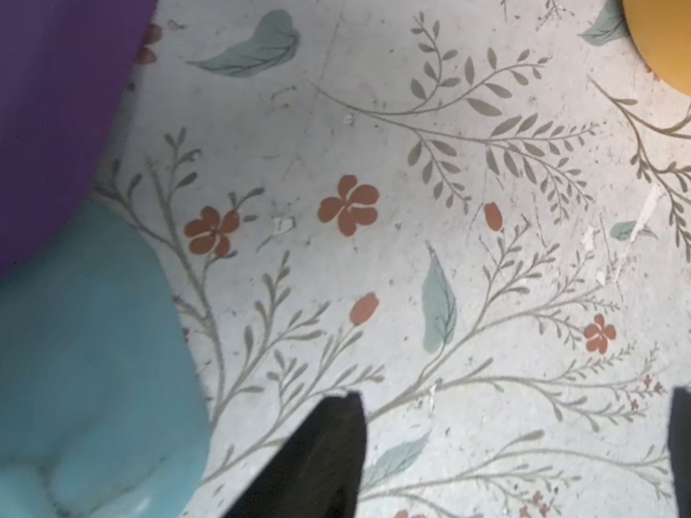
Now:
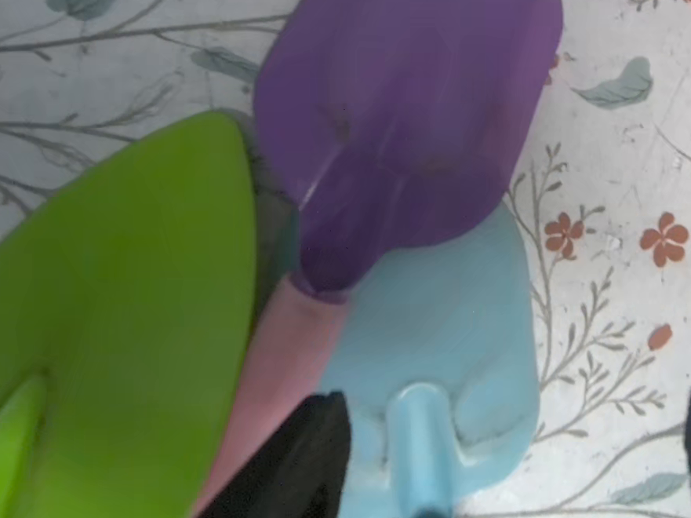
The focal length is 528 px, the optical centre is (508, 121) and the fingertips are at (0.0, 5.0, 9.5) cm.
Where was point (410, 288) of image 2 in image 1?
out of view
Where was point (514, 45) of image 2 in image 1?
[65, 24]
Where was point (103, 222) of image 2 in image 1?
out of view
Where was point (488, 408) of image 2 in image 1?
[106, 465]
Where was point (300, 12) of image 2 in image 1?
out of view
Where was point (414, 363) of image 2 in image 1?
out of view
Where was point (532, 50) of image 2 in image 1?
[95, 25]
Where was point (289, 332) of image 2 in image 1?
out of view
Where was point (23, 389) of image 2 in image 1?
out of view
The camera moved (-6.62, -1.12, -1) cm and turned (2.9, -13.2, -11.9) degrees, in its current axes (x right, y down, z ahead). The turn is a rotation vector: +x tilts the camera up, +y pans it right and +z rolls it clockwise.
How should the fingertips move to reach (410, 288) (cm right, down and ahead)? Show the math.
Match in image 1: out of view, so can't triangulate
Depth ~ 13.7 cm
Right of the camera ~ -2.5 cm
Down from the camera ~ 4.1 cm
From the fingertips = (right, down, depth) - fingertips = (-2.5, 4.1, 13.7) - (0.0, 5.0, 9.5) = (-2.5, -0.9, 4.2) cm
Would closing now pinch that exact spot? no
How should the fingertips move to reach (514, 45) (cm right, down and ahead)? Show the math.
Match in image 1: (65, 24)
Lens distortion: small
With the camera's turn undone = (65, 24) rotated by (-2.9, 13.2, 11.9) degrees = (265, -2)
Parallax in x = 265 - 514 = -249 px
Pixels from centre = 265 - 508 = -243 px
Depth = (focal length * move right - pixels from centre * move ahead) / parallax = (528 * (-6.62) - (-243) * (-1)) / (-249) = (-3495.36 - 243) / (-249) = -3738.36 / (-249) = 15.0 cm
Right of the camera ~ 0.2 cm
Down from the camera ~ -2.0 cm
From the fingertips = (right, down, depth) - fingertips = (0.2, -2.0, 15.0) - (0.0, 5.0, 9.5) = (0.2, -7.0, 5.5) cm
Would closing now pinch that exact spot? no
